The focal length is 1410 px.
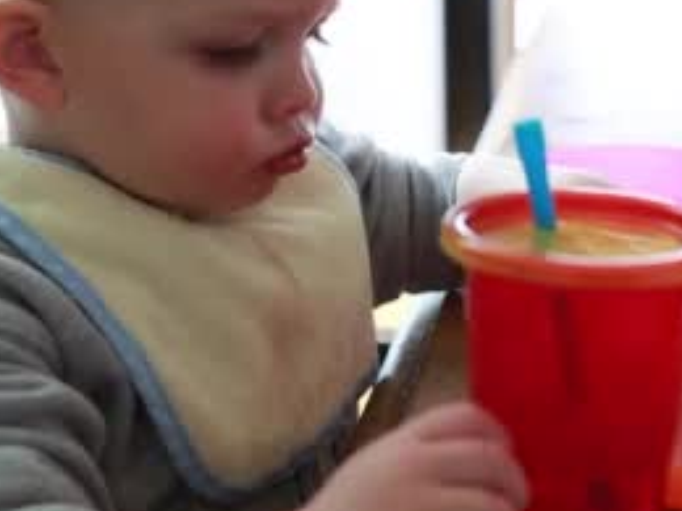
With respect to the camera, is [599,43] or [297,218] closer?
[297,218]

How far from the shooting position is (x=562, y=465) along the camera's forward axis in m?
0.54

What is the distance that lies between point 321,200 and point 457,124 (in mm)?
2416

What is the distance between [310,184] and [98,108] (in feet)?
0.62

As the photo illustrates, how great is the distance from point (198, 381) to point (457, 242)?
0.23m

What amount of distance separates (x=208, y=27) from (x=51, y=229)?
12cm

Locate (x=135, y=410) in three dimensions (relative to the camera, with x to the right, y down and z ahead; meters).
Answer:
(-0.10, 0.08, 0.70)

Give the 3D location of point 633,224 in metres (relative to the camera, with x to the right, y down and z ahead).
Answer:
(0.12, -0.01, 0.56)

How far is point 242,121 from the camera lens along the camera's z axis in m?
0.71

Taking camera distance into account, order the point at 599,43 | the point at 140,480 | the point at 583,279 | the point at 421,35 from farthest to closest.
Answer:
the point at 421,35, the point at 599,43, the point at 140,480, the point at 583,279

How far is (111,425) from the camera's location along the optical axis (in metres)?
0.69

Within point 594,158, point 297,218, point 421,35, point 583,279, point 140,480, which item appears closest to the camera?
point 583,279

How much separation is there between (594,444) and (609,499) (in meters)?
0.03

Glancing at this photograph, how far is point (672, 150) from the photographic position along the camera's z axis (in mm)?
1003

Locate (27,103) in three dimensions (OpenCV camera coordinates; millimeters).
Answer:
(-166, -81, 750)

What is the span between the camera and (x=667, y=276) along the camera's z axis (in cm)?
49

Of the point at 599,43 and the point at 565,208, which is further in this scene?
the point at 599,43

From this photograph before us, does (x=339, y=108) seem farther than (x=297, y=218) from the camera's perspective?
Yes

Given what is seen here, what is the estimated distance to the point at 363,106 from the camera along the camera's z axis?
2.66 metres

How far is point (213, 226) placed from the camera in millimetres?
787

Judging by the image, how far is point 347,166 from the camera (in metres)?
0.94

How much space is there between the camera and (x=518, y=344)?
0.53 m

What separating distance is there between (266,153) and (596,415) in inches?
10.3
